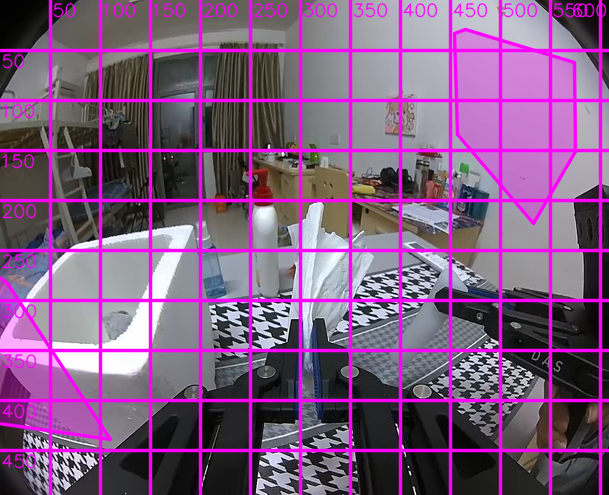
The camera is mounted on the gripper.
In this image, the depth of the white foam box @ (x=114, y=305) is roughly 199 mm.
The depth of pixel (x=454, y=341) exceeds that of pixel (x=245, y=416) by 236 mm.
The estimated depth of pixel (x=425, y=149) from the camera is 1108 mm.
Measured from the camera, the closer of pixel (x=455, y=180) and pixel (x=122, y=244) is pixel (x=122, y=244).
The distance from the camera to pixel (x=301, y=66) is 2314 mm.
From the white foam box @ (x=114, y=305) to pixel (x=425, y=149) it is 1463 mm.
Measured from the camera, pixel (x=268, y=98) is 3004 mm away.
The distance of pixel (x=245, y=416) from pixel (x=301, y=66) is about 3521 mm.
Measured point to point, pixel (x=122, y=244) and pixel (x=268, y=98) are 3870 mm apart.
